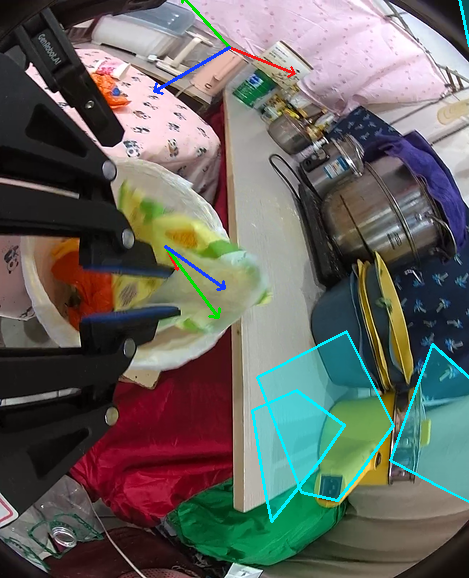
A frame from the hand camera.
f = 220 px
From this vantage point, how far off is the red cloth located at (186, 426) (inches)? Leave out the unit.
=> 14.6
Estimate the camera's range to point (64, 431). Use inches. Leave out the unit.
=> 1.7
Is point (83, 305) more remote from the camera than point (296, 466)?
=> Yep
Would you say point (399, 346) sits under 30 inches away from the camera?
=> Yep
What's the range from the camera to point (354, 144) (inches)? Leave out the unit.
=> 21.1
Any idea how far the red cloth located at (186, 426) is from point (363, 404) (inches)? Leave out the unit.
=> 12.6
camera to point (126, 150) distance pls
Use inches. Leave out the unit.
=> 9.9
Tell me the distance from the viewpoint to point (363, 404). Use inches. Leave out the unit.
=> 10.7
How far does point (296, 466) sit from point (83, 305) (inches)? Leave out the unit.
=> 14.7
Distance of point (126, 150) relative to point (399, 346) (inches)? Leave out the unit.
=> 23.5
